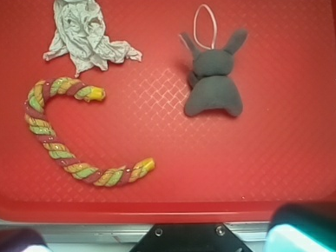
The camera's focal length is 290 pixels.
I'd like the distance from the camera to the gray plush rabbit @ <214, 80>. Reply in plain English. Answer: Somewhere near 27.2 centimeters.
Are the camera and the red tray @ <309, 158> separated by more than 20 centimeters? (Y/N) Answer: Y
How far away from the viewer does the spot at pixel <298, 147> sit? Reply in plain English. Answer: 29.9 centimeters from the camera.
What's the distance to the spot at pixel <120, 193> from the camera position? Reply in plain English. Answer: 28.8 centimeters from the camera.
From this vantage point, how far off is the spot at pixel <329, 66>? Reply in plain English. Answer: It's roughly 31.3 centimeters from the lens.
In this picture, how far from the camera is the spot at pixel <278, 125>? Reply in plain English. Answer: Roughly 30.2 centimeters.
